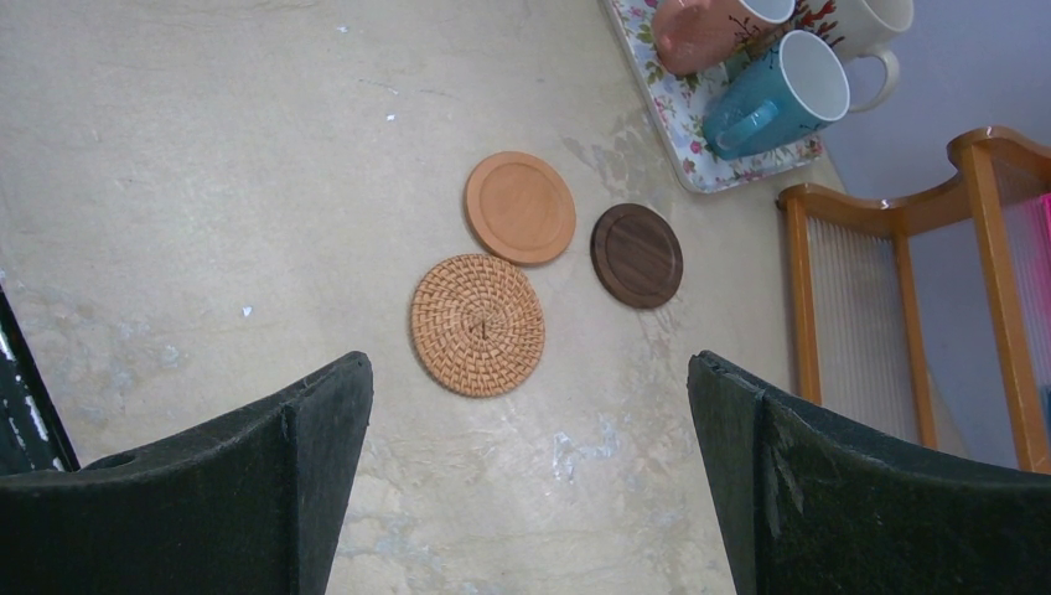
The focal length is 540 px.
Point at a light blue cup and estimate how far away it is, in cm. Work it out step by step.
Position in the image: (786, 98)
Endpoints: (746, 69), (803, 137)
Size in pixels = sqrt((803 - 746)**2 + (137 - 69)**2) = 89 px
Actual size ~ 7.3 cm
Depth = focal length * actual size / size in pixels = 540 * 7.3 / 89 = 44.3 cm
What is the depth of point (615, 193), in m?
0.455
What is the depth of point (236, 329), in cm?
31.0
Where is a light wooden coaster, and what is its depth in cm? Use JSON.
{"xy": [516, 197], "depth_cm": 40.4}
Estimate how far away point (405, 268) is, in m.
0.362
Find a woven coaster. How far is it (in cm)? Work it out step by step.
Position in the image: (476, 304)
Endpoints: (478, 254), (478, 396)
Size in pixels = 396 - 254 = 142 px
Actual size ~ 9.8 cm
Depth = focal length * actual size / size in pixels = 540 * 9.8 / 142 = 37.3 cm
